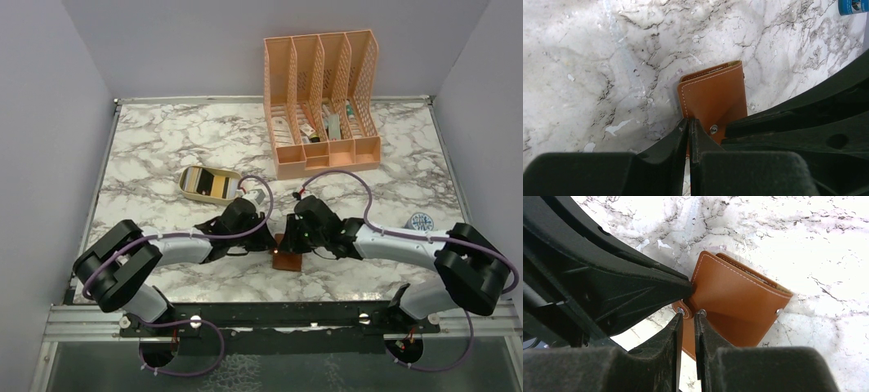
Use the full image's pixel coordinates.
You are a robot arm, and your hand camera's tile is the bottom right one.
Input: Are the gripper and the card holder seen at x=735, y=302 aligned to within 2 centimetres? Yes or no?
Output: no
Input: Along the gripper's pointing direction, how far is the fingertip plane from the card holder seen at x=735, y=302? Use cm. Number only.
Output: 0.8
